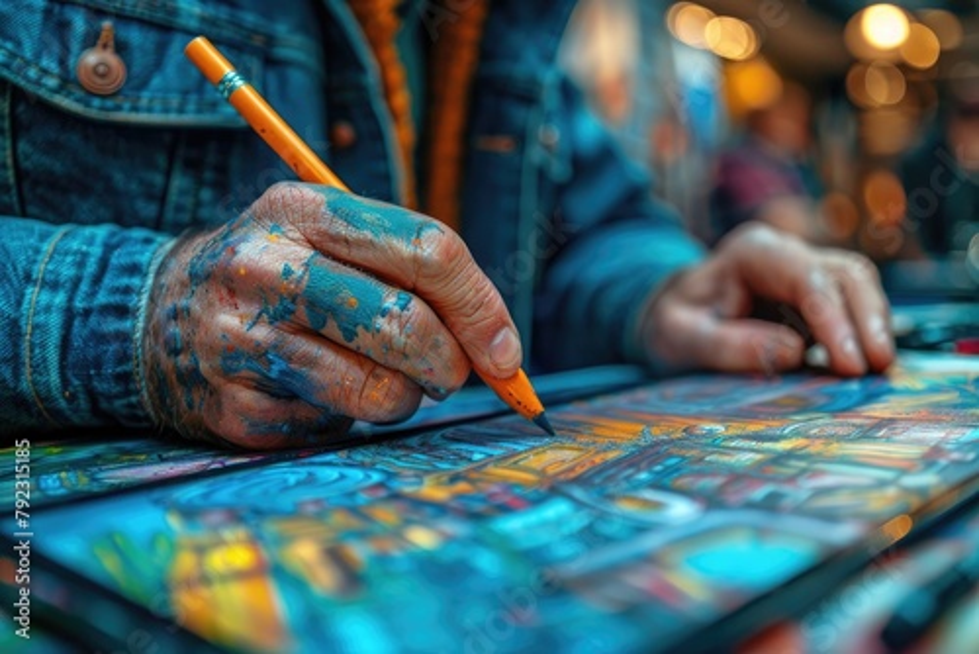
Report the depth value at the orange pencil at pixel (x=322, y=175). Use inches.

The orange pencil at pixel (x=322, y=175) sits about 16.0 in away.

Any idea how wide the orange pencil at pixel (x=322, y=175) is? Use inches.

The orange pencil at pixel (x=322, y=175): about 0.3 in.

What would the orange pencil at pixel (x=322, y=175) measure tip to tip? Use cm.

Roughly 16.5 cm.

